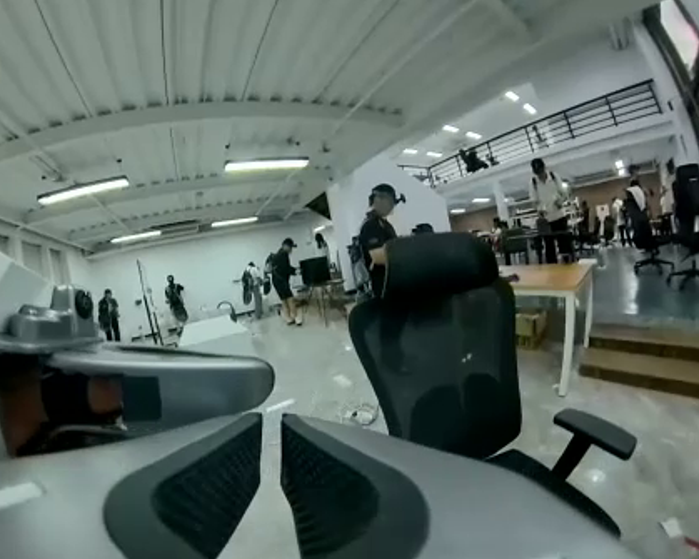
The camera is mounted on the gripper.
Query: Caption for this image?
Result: Gripper's view of a busy open workspace
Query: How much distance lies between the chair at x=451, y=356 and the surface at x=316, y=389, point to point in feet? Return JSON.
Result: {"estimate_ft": 5.9}
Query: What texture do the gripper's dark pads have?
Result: Their dark inner areas have a fine, bumpy, grid-like texture.
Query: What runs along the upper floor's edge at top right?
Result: A black metal railing
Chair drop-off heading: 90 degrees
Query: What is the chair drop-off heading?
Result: 90 degrees
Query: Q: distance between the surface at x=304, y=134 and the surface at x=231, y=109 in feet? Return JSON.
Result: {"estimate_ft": 4.2}
